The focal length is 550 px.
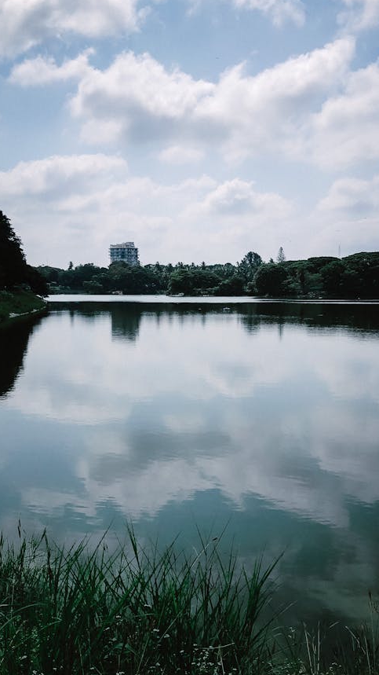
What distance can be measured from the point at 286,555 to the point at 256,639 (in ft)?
10.3

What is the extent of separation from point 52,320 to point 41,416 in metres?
45.3

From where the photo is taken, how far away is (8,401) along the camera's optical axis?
840 inches

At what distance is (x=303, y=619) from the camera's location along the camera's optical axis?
287 inches

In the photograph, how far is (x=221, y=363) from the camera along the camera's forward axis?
31.7 metres

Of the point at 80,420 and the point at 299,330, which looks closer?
the point at 80,420

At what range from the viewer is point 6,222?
258ft

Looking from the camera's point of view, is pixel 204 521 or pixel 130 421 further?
pixel 130 421

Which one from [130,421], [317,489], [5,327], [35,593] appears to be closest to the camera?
[35,593]

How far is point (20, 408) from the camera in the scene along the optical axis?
2024cm

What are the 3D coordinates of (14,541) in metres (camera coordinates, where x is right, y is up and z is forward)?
(-3.00, -3.50, 9.44)

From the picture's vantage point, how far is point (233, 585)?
320 inches

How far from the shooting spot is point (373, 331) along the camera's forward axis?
48.4 meters

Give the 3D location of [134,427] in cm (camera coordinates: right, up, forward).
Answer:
(-178, -291, 1780)

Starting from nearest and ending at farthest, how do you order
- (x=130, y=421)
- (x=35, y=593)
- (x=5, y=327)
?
(x=35, y=593) → (x=130, y=421) → (x=5, y=327)

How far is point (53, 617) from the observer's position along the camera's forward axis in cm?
519

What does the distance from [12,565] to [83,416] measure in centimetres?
1212

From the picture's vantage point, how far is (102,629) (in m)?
4.89

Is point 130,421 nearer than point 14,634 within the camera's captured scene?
No

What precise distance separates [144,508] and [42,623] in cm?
610

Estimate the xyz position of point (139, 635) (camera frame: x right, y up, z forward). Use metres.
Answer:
(-0.48, -2.87, 5.31)

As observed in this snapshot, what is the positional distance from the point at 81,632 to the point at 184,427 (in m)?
12.7

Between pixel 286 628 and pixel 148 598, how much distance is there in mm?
1828
